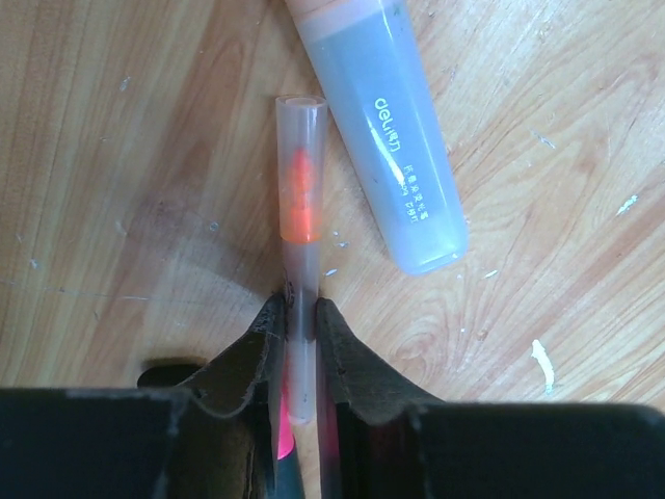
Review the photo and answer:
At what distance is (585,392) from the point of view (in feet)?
0.636

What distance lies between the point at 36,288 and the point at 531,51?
0.159 meters

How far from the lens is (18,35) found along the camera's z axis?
0.332 ft

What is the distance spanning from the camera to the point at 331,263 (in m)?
0.145

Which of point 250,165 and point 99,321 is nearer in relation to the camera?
point 250,165

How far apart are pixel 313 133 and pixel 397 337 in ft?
0.276

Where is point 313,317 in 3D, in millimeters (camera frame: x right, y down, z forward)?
(-6, 22, 145)

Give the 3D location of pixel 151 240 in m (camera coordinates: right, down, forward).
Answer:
(-0.055, -0.003, 0.132)

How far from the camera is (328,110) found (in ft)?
0.394

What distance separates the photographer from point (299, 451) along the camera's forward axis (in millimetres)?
191

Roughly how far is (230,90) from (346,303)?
7.8cm

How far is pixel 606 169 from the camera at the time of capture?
140 mm

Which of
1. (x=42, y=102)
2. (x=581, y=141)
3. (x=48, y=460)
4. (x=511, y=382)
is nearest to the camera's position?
(x=48, y=460)

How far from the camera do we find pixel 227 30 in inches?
4.22

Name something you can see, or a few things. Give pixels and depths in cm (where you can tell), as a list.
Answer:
- highlighter (397,135): 10.9 cm
- thin clear pen (301,177)

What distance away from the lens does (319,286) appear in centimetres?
14.9

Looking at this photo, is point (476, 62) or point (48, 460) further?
point (476, 62)
